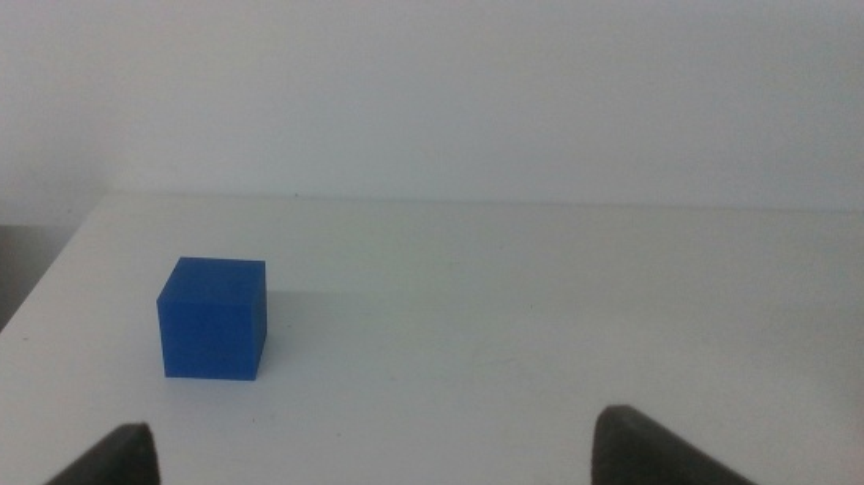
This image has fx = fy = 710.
Are my finger tips less than 20 centimetres off from the blue cube seen at (212,299)? Return a boolean.
Answer: false
